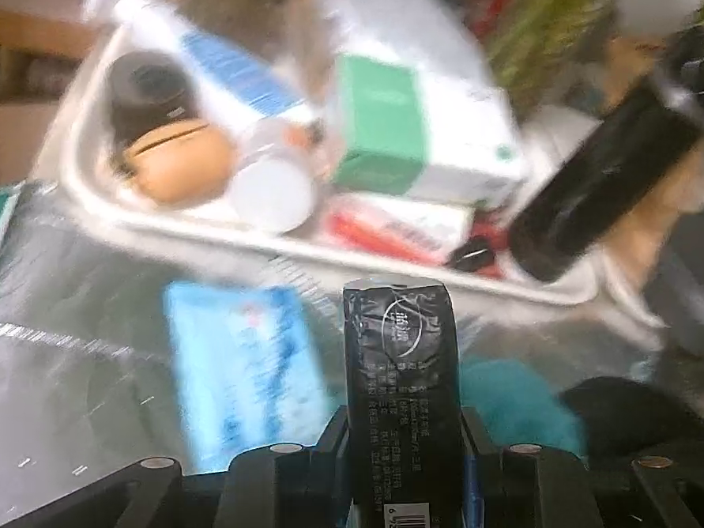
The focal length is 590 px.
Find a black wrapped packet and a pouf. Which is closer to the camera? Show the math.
Black wrapped packet: at (400, 392), depth ≈ 11.9 cm
Pouf: at (508, 399), depth ≈ 26.0 cm
Compare the depths: 11.9 < 26.0
Answer: black wrapped packet
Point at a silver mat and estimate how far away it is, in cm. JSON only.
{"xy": [41, 361], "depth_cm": 26.3}
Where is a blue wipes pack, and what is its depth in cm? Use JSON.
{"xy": [248, 361], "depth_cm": 30.7}
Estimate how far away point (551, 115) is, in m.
0.67
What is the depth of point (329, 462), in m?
0.11
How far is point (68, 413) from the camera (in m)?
0.26
